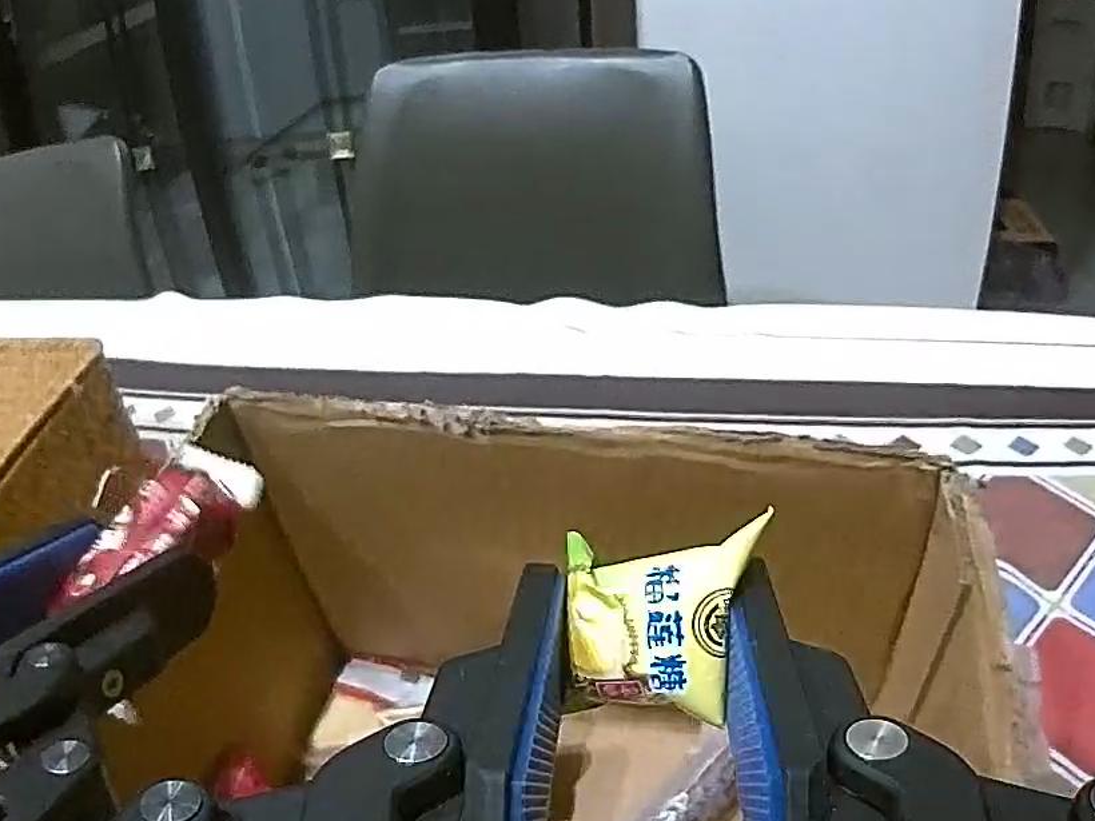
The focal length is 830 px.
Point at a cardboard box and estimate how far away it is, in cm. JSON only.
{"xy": [395, 530], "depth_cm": 26.9}
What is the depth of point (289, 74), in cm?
141.5
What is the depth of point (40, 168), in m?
0.702
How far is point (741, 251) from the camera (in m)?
1.391
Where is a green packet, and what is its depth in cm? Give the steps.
Location: (646, 621)
Endpoints: (567, 579), (727, 614)
Size in pixels = √((727 - 567)² + (614 - 579)²) = 164 px
Physical size ≈ 2.3 cm
Distance from the camera = focal length · physical size / size in pixels = 830 · 2.3 / 164 = 11.6 cm
